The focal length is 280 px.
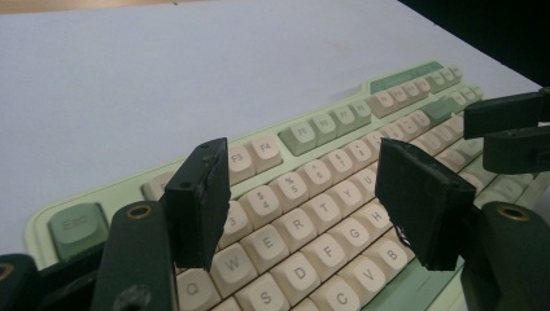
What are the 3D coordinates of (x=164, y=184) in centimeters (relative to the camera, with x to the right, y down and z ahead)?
(-4.7, 1.2, 12.0)

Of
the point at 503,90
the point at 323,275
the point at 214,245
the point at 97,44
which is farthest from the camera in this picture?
the point at 503,90

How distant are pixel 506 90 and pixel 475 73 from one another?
0.143 feet

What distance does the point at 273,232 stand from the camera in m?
0.134

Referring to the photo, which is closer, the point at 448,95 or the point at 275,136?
the point at 275,136

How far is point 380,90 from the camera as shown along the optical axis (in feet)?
0.780

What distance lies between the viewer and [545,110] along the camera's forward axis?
0.173m

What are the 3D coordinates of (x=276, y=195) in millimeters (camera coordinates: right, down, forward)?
(1, 20, 147)

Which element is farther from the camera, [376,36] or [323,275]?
[376,36]

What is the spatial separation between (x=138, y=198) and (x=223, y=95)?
130mm

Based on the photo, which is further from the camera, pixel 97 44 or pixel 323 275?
pixel 97 44

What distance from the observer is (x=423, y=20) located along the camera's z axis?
47.2 centimetres

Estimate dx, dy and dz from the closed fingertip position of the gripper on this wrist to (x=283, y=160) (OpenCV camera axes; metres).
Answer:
(-0.005, 0.001, 0.056)

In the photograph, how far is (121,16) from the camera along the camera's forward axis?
0.283 metres

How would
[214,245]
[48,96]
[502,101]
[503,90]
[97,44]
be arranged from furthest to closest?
1. [503,90]
2. [97,44]
3. [48,96]
4. [502,101]
5. [214,245]

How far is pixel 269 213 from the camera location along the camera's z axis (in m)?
0.138

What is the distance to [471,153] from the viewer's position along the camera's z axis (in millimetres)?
210

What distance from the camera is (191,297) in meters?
0.109

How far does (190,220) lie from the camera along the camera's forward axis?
0.074m

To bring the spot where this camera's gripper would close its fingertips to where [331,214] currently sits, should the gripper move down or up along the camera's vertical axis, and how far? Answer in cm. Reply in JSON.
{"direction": "down", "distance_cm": 2.9}

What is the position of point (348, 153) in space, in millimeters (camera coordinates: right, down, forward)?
(46, -1, 176)

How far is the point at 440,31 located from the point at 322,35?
0.239 m

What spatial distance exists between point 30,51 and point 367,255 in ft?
0.946

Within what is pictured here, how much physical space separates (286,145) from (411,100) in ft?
0.420

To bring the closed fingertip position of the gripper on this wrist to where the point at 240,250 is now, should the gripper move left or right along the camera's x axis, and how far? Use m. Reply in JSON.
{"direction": "left", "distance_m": 0.025}

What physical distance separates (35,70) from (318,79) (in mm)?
238

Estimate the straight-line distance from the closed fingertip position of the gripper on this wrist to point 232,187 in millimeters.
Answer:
50
